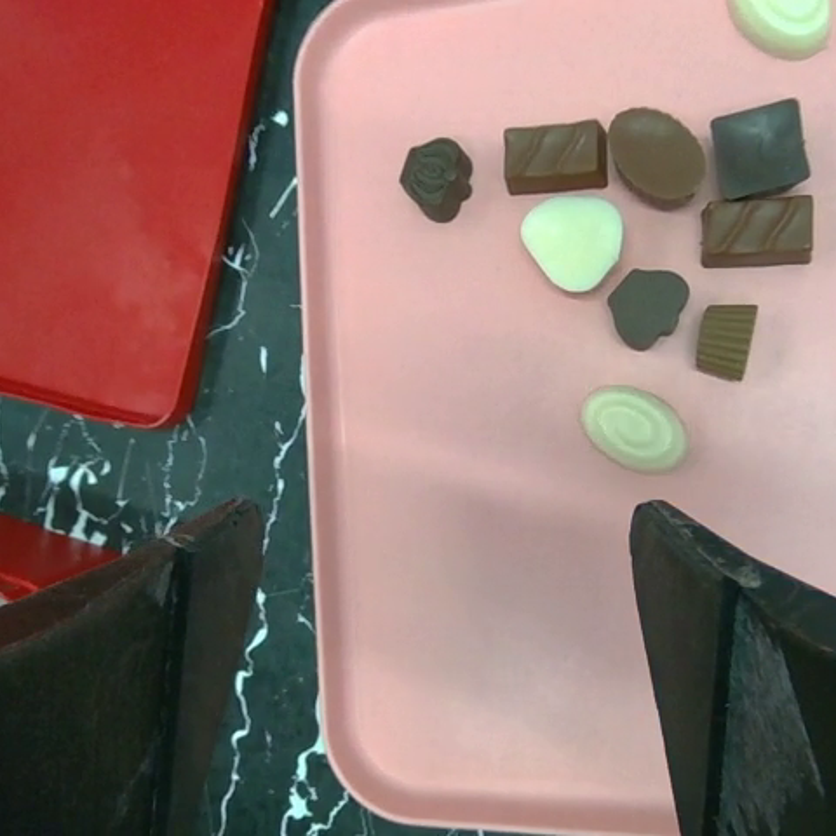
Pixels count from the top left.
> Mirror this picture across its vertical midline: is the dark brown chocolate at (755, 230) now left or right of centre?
left
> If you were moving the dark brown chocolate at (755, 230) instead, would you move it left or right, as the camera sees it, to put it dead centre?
left
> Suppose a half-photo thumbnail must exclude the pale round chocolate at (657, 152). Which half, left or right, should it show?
left
